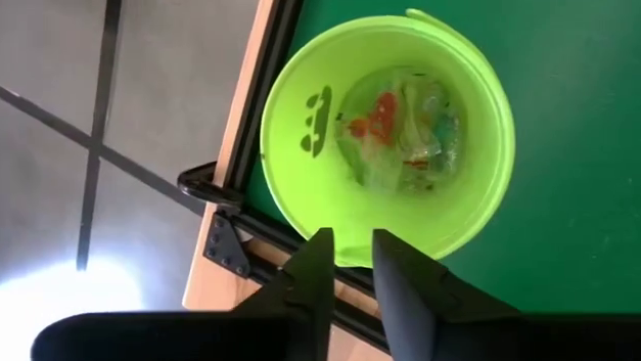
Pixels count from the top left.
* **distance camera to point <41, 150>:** 169.3 cm
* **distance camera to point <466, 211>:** 20.2 cm
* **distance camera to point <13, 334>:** 230.1 cm
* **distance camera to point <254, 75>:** 31.1 cm
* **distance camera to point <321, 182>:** 27.1 cm
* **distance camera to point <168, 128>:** 139.3 cm
